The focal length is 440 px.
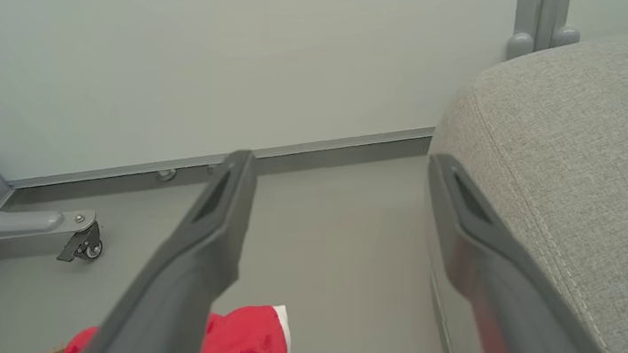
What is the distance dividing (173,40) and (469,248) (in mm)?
660

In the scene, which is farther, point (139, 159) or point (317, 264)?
point (139, 159)

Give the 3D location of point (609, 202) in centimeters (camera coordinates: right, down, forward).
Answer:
(17.4, 1.5, 25.0)

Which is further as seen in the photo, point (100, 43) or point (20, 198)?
point (20, 198)

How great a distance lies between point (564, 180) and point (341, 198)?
0.51 metres

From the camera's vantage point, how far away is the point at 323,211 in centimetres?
75.8

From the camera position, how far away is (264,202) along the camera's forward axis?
795 millimetres

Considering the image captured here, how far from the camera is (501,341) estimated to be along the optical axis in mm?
70

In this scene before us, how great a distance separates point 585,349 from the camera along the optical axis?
2.46 inches

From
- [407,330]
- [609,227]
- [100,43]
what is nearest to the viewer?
[609,227]

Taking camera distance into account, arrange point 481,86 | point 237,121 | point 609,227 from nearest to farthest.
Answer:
point 609,227 → point 481,86 → point 237,121

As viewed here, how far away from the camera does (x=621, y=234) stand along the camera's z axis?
0.23m

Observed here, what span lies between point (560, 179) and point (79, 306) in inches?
27.72

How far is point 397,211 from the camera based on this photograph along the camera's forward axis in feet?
2.39

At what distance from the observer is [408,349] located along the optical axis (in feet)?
1.83

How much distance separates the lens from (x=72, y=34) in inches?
25.51

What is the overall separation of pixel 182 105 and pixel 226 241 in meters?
0.69

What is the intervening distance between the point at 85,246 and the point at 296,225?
0.35 metres

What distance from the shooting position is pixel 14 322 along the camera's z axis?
0.70 m

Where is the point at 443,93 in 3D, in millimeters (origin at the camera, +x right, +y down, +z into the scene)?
(218, -139, 711)

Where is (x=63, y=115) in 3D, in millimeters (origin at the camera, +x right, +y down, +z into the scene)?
(-432, -105, 745)

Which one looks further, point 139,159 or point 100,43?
point 139,159

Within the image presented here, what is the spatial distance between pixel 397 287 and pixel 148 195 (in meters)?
0.52
